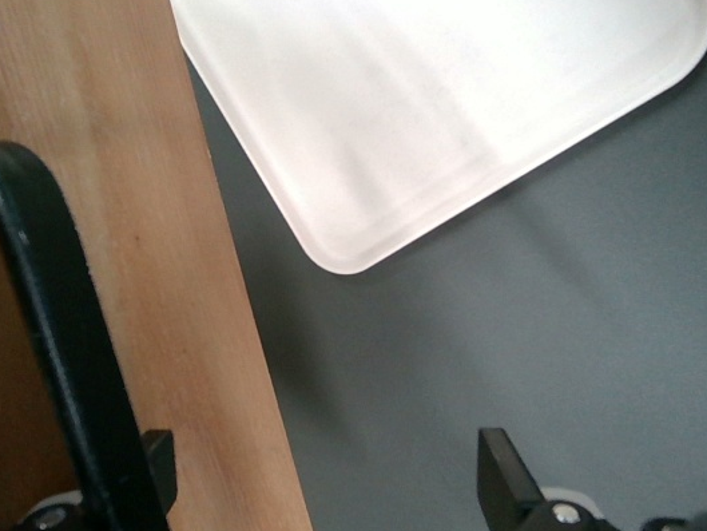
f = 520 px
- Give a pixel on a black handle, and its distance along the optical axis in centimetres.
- (52, 329), 9.4 cm
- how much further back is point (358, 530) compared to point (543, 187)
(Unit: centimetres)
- 11.4 cm
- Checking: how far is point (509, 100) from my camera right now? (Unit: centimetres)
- 29.5 cm
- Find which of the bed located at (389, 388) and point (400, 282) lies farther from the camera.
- no bed visible
